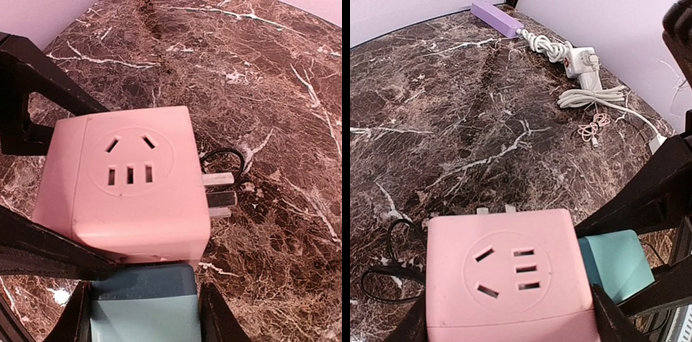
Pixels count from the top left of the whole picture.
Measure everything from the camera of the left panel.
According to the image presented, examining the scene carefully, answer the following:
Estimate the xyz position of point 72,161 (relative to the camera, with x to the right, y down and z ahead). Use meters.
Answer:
(-0.035, -0.003, 0.082)

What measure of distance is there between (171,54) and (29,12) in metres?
0.35

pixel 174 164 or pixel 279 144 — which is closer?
pixel 174 164

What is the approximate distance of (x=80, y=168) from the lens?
8.1cm

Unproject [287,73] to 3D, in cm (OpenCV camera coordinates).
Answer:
(17.1, -14.0, 30.9)

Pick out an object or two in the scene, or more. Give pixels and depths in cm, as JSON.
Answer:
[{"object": "socket", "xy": [129, 185], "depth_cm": 7.7}, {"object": "teal plug", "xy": [143, 307], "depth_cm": 7.6}]

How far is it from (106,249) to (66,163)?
0.03 m

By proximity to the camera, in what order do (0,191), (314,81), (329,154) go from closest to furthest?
(329,154)
(314,81)
(0,191)

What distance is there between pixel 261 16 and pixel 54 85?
0.42m

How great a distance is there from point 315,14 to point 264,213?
1.378 ft

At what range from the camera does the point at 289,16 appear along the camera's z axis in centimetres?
35.3

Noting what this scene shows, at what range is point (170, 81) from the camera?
336mm

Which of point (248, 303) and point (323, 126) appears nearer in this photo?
point (248, 303)

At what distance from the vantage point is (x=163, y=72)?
0.34 metres

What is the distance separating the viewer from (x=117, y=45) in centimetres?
38.8

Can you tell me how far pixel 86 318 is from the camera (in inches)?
2.61

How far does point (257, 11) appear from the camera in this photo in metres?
0.37

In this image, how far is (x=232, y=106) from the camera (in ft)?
1.00
